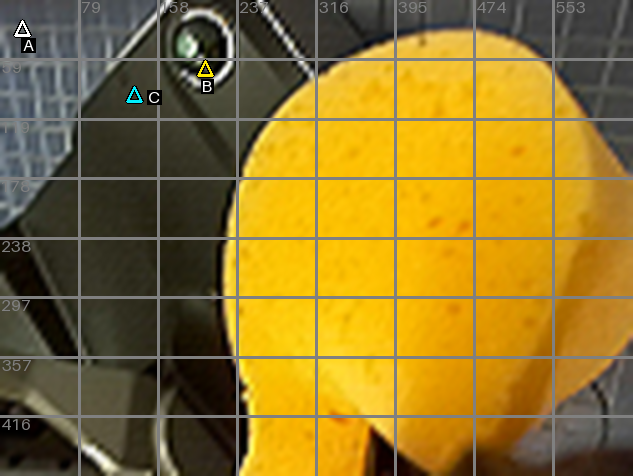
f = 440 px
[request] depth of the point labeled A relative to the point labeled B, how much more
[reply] roughly 404 mm
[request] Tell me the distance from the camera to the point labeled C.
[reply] roughly 386 mm
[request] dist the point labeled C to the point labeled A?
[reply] roughly 529 mm
